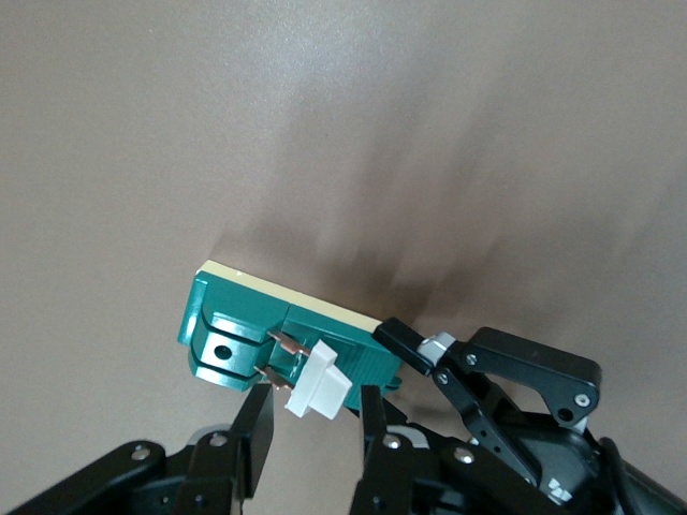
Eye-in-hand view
What distance separates the spot at x=576, y=424 from the camera? -> 6.9 inches
What distance separates the spot at x=133, y=422 from the camera? -> 10.7 inches
What distance separates the spot at x=524, y=349 from the camera? -> 7.4 inches
What distance separates the spot at x=362, y=73 from the camera? -> 7.9 inches
What distance separates the spot at x=49, y=218 from the camera? -> 9.0 inches
What distance separates the spot at x=318, y=248 from the camera? -> 9.1 inches
Depth of the spot at x=377, y=232 from the viewer? -> 8.9 inches
Roughly how far is the spot at x=318, y=248 from the spot at x=133, y=422 in the actual scene? -> 6.8 inches
